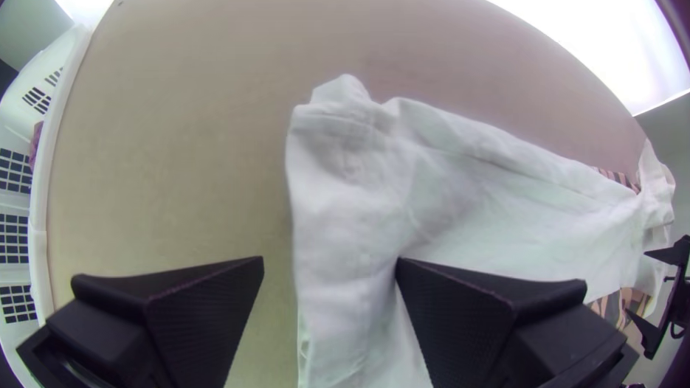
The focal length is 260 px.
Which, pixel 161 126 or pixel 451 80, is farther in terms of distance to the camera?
pixel 451 80

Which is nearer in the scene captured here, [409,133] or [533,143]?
[409,133]

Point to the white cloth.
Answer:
(347, 195)

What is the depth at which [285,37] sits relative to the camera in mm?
143

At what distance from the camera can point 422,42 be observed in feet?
0.52

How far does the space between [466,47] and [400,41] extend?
0.06m

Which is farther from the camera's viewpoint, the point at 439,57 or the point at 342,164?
the point at 439,57

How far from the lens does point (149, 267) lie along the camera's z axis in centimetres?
11.3

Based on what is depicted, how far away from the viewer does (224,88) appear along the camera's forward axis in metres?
0.13

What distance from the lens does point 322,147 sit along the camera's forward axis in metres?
0.12

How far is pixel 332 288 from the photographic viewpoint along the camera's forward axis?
4.26 inches

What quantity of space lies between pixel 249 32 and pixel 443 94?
0.14m

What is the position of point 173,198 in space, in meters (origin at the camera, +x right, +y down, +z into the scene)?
(-0.097, 0.002, 0.121)

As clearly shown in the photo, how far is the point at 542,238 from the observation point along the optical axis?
0.460ft

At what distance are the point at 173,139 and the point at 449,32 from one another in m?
0.22

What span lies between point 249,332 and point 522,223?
0.596 feet

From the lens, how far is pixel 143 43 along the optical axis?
0.419ft

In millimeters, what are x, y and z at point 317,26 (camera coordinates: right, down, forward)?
(-17, -116, 148)
